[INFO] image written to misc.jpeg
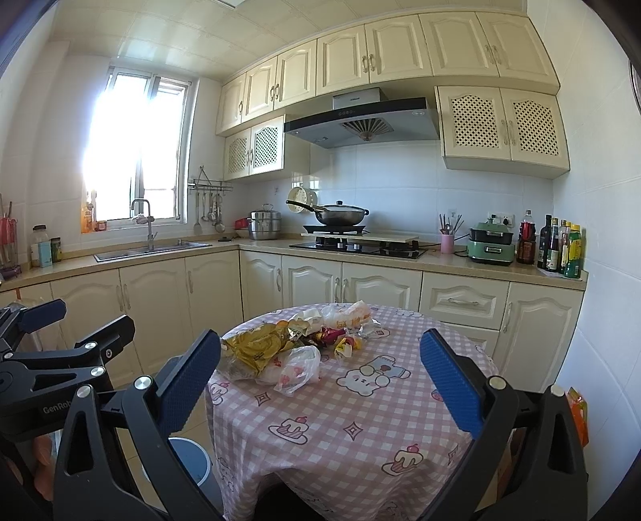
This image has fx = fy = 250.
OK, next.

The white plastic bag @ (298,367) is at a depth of 355 millimeters.
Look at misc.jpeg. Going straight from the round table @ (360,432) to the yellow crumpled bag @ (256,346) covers 209 millimeters.
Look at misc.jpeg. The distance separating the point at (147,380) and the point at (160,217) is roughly 2189 millimeters.
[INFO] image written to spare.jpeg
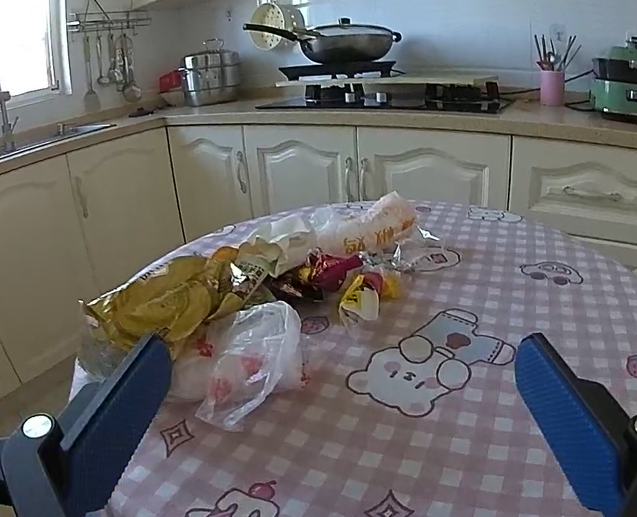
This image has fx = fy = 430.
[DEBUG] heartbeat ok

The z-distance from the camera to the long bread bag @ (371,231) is 462 millimeters.
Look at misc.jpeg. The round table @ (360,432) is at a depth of 259 millimeters.
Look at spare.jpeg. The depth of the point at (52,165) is 1140 millimeters.
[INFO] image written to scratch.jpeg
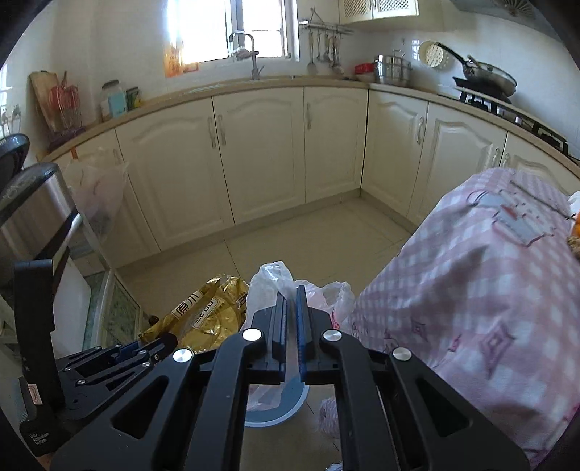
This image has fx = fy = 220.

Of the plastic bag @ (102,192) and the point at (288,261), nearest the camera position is the plastic bag @ (102,192).
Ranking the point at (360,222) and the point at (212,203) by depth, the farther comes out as the point at (360,222).
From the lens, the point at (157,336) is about 158 millimeters away.
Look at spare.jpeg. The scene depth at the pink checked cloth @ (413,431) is 247 millimeters.
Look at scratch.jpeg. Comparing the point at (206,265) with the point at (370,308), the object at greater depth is the point at (206,265).
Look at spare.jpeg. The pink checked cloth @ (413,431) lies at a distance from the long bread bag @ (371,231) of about 256 millimeters.
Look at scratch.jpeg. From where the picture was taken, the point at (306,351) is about 71 millimeters away.
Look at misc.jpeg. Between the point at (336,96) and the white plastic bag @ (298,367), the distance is 1538 millimeters.
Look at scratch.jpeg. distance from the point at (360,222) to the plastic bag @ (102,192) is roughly 1320 millimeters
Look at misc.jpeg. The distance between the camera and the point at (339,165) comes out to 1796 millimeters.
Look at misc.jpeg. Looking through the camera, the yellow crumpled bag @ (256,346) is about 373 millimeters away.
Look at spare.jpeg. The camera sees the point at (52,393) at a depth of 1236 millimeters.
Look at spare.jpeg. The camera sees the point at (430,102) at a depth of 1129 millimeters.
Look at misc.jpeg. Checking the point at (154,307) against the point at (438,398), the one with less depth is the point at (438,398).
